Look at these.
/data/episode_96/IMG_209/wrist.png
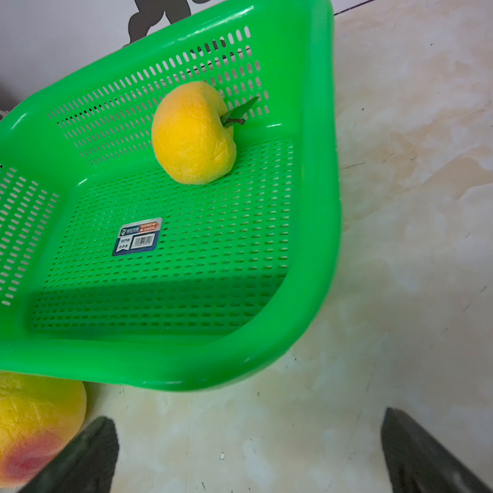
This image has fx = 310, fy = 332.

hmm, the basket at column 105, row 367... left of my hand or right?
Left
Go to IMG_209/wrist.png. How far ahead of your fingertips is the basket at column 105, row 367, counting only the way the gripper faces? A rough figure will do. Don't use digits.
Thirty-five millimetres
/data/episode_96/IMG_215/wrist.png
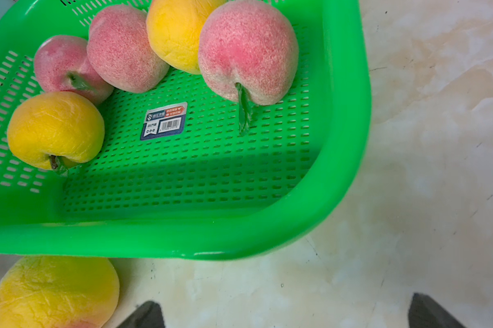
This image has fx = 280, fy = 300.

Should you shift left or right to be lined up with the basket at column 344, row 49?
Right
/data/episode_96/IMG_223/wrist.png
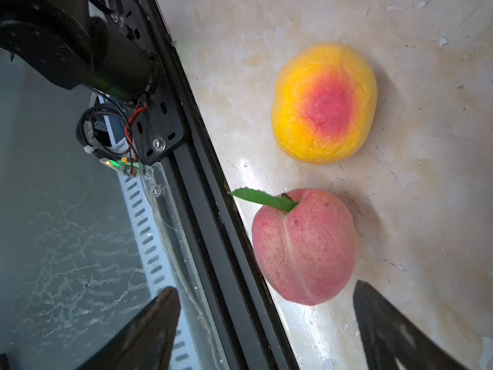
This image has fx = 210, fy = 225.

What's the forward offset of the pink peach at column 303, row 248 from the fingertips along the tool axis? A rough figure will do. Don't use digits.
Thirty millimetres
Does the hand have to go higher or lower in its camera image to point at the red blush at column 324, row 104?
Up
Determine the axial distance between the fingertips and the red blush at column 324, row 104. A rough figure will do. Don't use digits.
Sixty-seven millimetres
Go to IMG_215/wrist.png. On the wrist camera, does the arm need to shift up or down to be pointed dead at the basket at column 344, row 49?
Up
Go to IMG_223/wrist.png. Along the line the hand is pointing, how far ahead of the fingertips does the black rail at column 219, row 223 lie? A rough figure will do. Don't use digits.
One hundred eighteen millimetres
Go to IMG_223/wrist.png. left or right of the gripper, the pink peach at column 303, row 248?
Right
